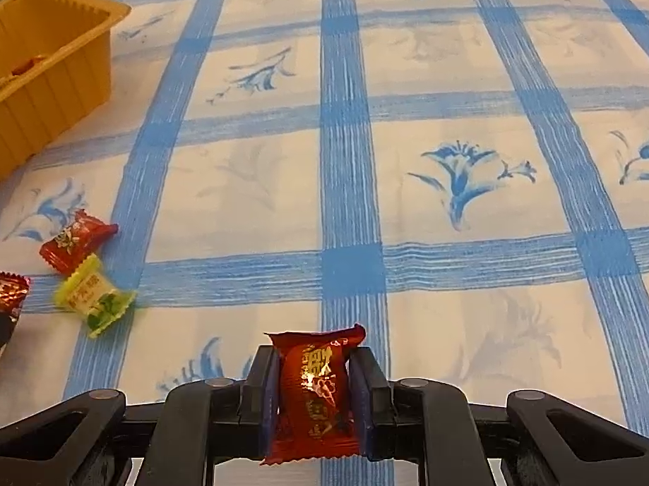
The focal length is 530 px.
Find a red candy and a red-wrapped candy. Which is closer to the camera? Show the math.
Red candy: pixel (3, 291), depth ~ 22.8 cm
Red-wrapped candy: pixel (313, 424), depth ~ 12.8 cm
Compare the depths: 12.8 < 22.8
Closer: red-wrapped candy
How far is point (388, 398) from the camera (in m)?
0.097
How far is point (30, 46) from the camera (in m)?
0.433
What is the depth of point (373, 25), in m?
0.370
